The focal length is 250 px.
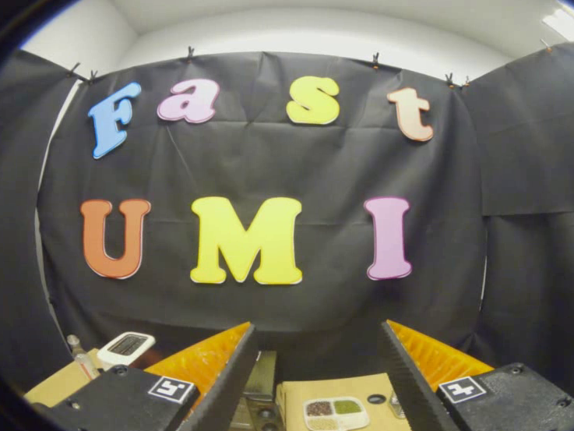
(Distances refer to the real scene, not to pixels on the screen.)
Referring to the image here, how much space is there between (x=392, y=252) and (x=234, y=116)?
750 mm

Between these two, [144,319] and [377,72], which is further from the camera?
[377,72]

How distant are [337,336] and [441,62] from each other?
143.4 centimetres

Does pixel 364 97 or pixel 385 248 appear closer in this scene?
pixel 385 248

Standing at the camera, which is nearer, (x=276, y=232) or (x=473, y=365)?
(x=473, y=365)

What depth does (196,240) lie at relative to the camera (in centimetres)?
75.7

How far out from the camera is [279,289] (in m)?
0.74

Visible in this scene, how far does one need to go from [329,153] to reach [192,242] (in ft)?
1.81

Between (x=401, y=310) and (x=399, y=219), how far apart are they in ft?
1.17

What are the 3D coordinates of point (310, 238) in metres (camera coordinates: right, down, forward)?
(0.071, 0.079, 0.767)

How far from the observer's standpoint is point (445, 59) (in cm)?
79.8

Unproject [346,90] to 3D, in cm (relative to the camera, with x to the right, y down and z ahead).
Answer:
(20.7, -54.6, 81.8)

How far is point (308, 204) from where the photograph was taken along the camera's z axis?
2.583 feet

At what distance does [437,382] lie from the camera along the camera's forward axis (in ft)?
0.20

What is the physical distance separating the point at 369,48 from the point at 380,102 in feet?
1.17

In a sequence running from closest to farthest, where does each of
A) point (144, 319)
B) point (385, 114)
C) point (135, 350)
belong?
point (135, 350)
point (144, 319)
point (385, 114)

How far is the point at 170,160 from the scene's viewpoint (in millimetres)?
783

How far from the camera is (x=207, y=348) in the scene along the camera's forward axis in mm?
106

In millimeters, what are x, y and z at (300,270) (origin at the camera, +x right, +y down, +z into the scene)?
(38, 193, 748)

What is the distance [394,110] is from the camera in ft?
2.65

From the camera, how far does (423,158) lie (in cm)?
77.9

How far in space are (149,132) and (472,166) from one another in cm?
124.0

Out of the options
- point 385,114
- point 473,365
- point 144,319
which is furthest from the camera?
point 385,114
